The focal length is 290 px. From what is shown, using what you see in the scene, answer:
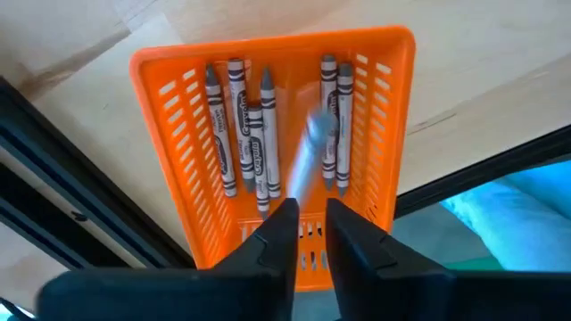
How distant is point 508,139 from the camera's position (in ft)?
0.66

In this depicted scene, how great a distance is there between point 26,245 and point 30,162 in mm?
108

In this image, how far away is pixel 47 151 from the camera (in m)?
0.18

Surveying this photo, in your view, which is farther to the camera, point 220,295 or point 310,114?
point 310,114

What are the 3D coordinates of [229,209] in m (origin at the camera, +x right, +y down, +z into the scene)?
(-0.042, 0.033, 0.209)

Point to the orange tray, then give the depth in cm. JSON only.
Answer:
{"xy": [267, 152], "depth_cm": 17.9}

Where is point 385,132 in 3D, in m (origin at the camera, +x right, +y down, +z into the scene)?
(0.047, -0.015, 0.139)

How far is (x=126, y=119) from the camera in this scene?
18.6 cm

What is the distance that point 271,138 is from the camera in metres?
0.17

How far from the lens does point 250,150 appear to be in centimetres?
18.0

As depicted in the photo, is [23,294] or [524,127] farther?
[23,294]

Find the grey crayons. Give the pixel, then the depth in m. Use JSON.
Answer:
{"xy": [245, 134], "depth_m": 0.173}

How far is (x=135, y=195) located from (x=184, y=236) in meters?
0.05

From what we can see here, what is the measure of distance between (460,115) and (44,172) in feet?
0.90

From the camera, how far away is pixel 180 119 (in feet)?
0.47

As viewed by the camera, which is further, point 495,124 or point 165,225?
point 165,225

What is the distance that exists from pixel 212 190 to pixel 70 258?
13.9 centimetres

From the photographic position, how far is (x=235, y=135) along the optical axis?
0.596ft

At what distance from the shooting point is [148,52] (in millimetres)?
107
